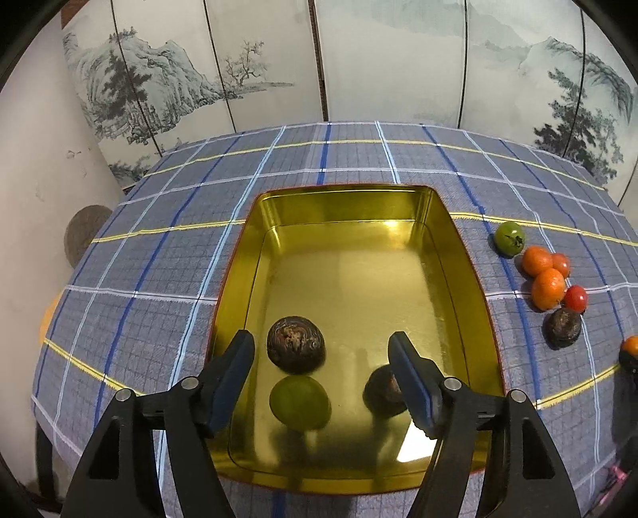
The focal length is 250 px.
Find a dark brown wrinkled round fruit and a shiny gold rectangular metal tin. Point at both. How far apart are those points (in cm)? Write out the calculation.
Dark brown wrinkled round fruit: pixel (295, 346), depth ≈ 15.5 cm
Shiny gold rectangular metal tin: pixel (366, 261), depth ≈ 22.4 cm
Gap in the image plane ≈ 8.3 cm
Depth gap = 22.4 - 15.5 = 6.9 cm
Distance = sqrt(gap in the image plane^2 + depth gap^2) = sqrt(8.3^2 + 6.9^2) = 10.8 cm
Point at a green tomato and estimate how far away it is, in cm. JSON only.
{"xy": [508, 236], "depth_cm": 19.2}
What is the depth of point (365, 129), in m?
0.434
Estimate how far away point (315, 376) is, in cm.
16.5
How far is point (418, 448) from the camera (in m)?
0.123
